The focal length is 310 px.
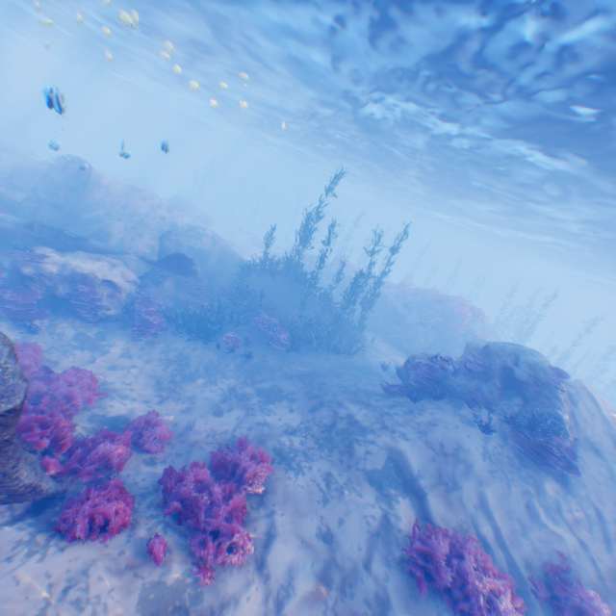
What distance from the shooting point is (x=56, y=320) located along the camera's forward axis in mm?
12422

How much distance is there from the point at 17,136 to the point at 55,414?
5544 centimetres

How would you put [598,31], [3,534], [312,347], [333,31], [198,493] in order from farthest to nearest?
[312,347]
[333,31]
[598,31]
[198,493]
[3,534]

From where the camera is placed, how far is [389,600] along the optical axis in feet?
19.0

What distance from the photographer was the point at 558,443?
865cm

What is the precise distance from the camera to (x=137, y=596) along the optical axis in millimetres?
4539

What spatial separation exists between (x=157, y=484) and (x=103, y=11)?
28305mm

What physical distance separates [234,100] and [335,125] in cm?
1160

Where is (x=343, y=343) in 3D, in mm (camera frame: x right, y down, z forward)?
(2041, 2041, 17891)

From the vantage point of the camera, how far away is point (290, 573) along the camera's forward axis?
6000 mm

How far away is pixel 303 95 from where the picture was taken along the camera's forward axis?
1992 cm

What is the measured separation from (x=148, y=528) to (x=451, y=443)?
7.83 meters

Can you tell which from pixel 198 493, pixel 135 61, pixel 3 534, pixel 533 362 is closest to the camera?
pixel 3 534

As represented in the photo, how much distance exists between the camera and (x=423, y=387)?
11.6m

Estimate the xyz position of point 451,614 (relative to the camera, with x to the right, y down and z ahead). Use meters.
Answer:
(2.69, 5.73, 5.75)

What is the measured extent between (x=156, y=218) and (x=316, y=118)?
555 inches

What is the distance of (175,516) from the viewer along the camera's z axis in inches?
245

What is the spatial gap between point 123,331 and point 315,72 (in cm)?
1589

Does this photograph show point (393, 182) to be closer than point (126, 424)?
No

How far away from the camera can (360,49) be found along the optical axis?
40.4 feet

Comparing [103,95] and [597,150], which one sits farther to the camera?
[103,95]

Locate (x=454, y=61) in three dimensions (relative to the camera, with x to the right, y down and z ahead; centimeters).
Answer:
(509, -856, 1068)

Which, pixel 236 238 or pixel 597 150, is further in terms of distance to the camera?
pixel 236 238
